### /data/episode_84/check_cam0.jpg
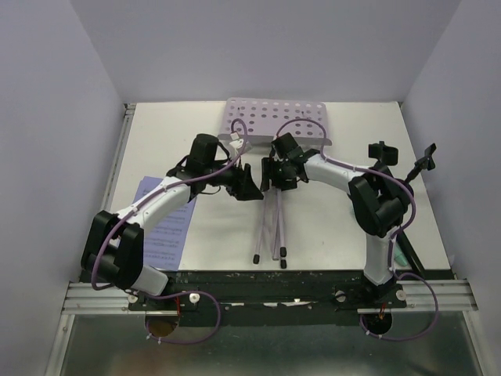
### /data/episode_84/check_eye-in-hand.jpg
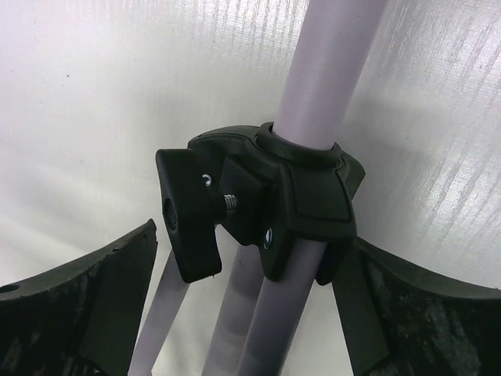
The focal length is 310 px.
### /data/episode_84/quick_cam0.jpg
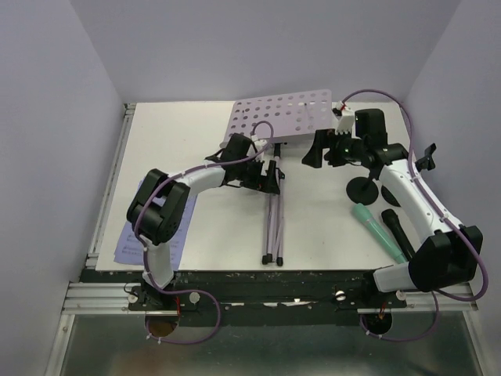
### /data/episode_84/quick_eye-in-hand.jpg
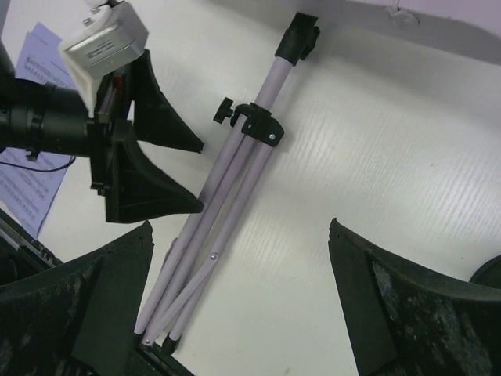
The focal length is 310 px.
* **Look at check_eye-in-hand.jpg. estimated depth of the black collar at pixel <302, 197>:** 8.3 cm.
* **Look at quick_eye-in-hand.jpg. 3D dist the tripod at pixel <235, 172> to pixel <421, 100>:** 20.1 cm.
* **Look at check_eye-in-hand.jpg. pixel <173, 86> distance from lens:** 15.0 cm.
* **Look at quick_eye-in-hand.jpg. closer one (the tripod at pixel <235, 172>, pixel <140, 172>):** Pixel <140, 172>.
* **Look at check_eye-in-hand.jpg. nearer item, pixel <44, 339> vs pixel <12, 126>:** Pixel <44, 339>.
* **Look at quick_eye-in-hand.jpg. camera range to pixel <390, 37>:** 30.6 cm.
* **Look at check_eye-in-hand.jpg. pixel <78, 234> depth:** 23.0 cm.
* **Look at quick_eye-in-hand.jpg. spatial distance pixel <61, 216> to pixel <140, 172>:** 34.4 cm.
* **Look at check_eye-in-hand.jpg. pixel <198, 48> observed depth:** 13.7 cm.
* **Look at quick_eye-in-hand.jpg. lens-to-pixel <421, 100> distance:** 29.5 cm.
